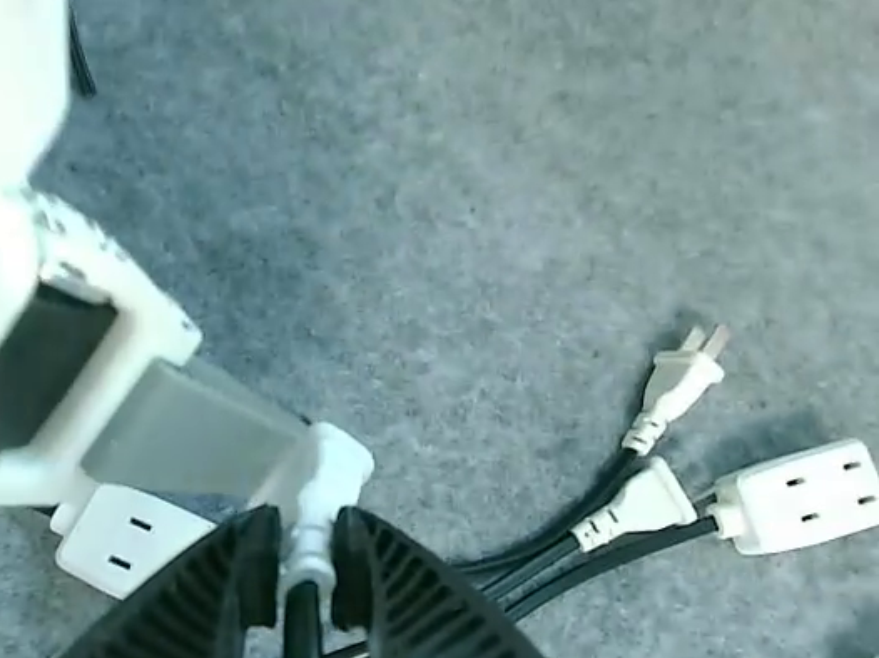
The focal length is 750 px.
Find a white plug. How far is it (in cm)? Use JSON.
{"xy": [814, 496], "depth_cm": 25.5}
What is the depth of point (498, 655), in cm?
9.3
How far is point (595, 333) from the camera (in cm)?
28.2
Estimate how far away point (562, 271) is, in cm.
28.8
